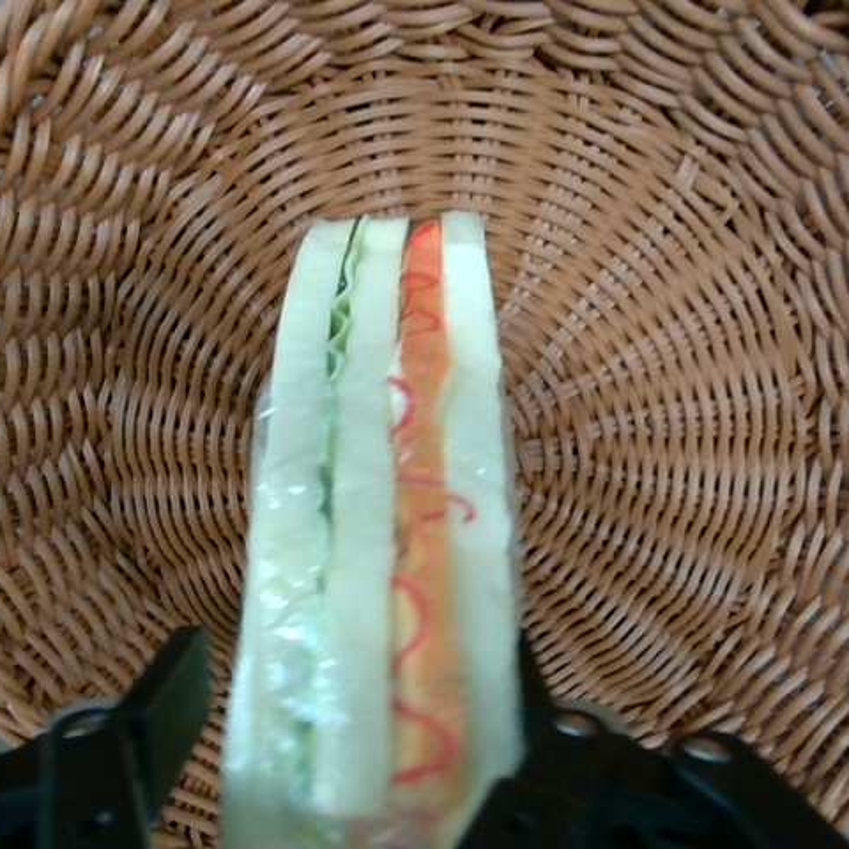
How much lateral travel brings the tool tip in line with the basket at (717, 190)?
Estimate: 99 millimeters to the right.

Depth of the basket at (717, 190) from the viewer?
Roughly 190 millimeters.

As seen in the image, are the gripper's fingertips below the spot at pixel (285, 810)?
No.

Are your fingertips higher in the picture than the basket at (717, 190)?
No.

